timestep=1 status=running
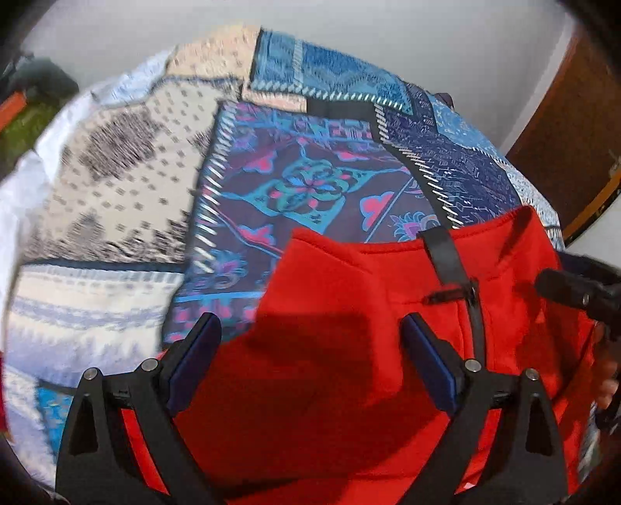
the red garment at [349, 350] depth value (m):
0.10
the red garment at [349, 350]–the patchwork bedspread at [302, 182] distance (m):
0.16
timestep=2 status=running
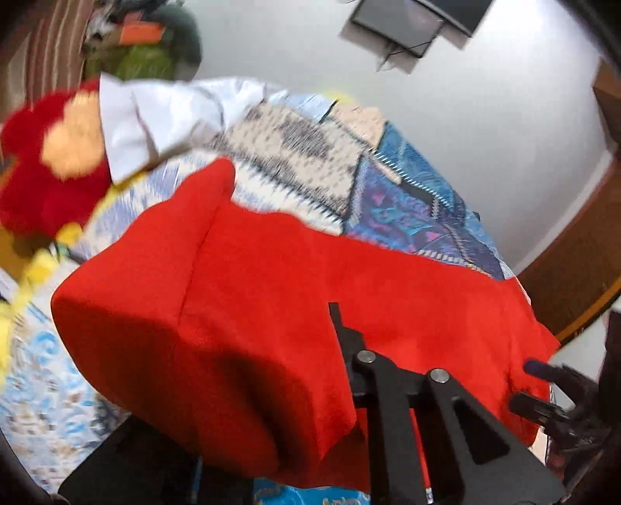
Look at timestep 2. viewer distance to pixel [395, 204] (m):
0.46
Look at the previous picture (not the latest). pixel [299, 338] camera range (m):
0.11
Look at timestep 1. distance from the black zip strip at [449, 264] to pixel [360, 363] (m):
0.09
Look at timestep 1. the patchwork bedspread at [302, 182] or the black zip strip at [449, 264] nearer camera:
black zip strip
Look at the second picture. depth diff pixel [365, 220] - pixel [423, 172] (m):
-0.20
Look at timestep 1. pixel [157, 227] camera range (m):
0.17
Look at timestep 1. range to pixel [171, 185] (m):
0.19
